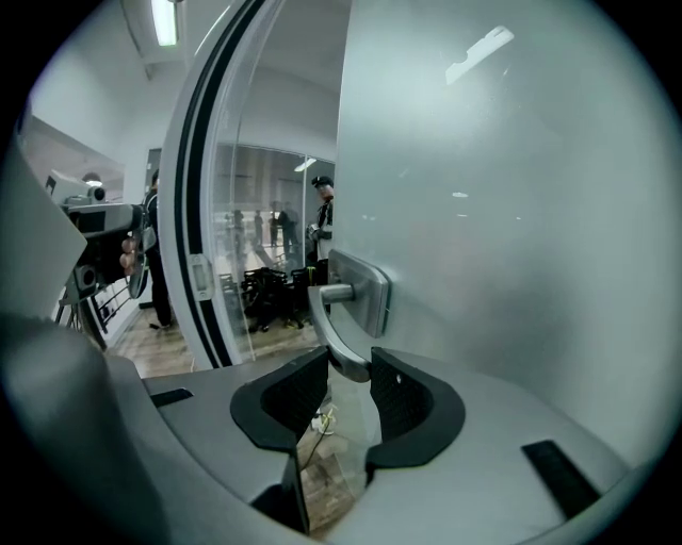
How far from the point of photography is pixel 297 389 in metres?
0.067

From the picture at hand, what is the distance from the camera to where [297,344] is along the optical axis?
1.250m

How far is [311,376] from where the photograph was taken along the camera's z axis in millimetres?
78

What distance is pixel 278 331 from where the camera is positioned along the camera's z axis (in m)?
1.366

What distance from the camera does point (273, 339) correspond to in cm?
127.6

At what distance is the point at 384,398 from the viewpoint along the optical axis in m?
0.075
